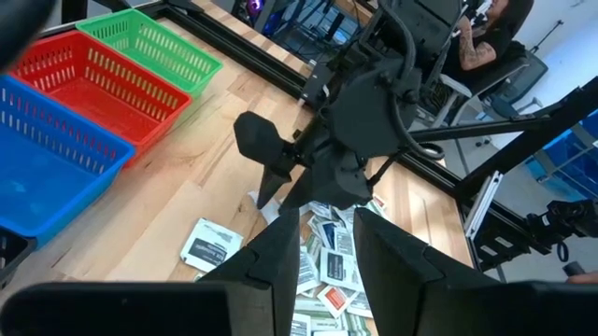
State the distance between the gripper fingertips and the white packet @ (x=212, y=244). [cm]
24.4
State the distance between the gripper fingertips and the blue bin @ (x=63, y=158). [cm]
31.4
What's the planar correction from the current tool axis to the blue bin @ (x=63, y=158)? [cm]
24.9 to the left / 3.5 down
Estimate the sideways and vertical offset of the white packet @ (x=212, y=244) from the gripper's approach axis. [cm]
10.5 to the left / 12.8 down
